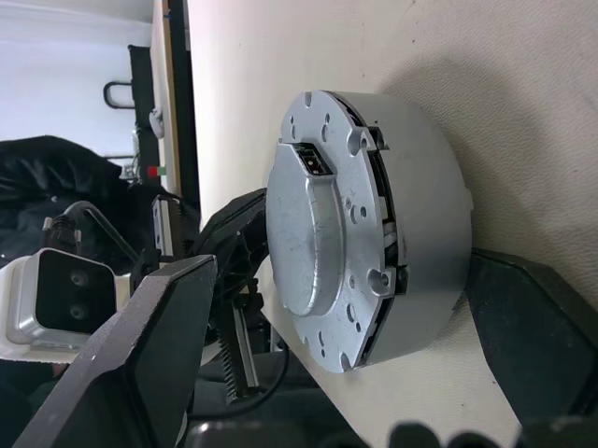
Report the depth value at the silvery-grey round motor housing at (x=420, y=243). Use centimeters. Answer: 9 cm.
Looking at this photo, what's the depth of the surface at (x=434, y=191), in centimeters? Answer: 9 cm.
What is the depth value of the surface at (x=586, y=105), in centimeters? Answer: 8 cm.
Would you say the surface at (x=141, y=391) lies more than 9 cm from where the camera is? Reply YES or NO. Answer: NO.
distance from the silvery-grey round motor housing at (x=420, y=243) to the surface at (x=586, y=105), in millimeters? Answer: 43 mm.
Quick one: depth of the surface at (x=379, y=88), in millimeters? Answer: 136 mm.
